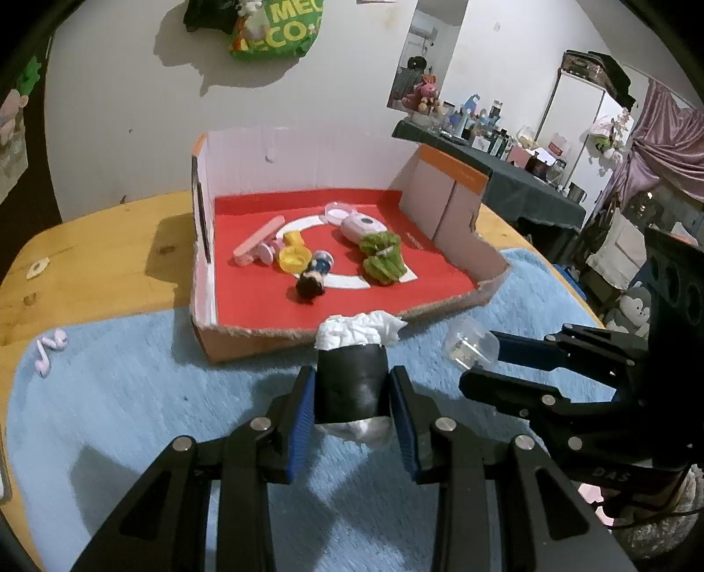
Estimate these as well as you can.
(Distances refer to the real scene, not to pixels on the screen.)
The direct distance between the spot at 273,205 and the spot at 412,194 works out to 19.7 cm.
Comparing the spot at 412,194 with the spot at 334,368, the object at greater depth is the spot at 412,194.
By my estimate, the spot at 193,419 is 13.9 cm from the camera.
